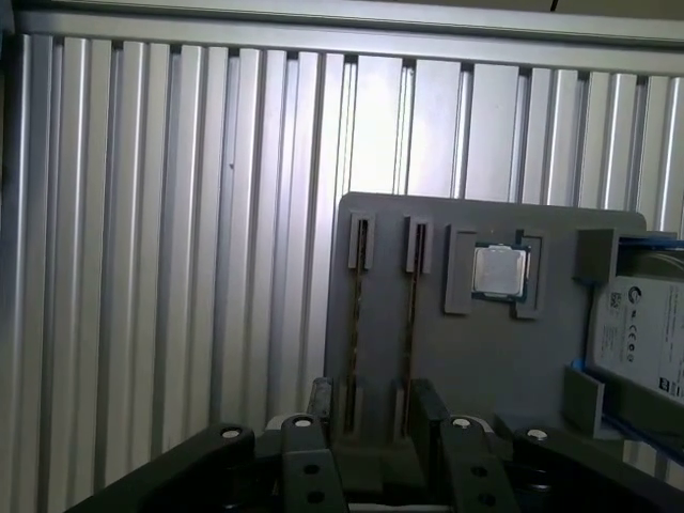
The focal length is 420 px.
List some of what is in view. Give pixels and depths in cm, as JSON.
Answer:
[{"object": "hard drive", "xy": [642, 336], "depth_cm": 22.8}, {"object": "processor chip", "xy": [498, 268], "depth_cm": 27.3}, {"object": "grey holder", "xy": [480, 362], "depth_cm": 28.4}, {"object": "slatted desk", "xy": [160, 266], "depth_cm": 29.0}]

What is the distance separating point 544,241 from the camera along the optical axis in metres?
0.270

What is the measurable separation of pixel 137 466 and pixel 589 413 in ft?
0.990

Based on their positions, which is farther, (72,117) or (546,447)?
(72,117)

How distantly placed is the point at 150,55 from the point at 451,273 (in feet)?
0.824

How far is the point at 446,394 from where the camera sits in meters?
0.286

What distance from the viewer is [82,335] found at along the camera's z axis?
0.292 meters

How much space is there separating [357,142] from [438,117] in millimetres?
57

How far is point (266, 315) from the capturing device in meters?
0.290

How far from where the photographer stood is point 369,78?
0.931ft

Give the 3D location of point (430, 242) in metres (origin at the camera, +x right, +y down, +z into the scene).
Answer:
(0.055, -0.012, 0.265)

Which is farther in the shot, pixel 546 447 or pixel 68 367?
pixel 68 367

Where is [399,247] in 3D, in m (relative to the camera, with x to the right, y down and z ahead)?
(0.038, -0.009, 0.281)

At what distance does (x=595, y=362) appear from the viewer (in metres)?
0.266

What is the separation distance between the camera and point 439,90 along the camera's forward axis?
283 millimetres

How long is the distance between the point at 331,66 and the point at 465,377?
229 mm

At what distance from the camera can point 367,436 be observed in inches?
11.34
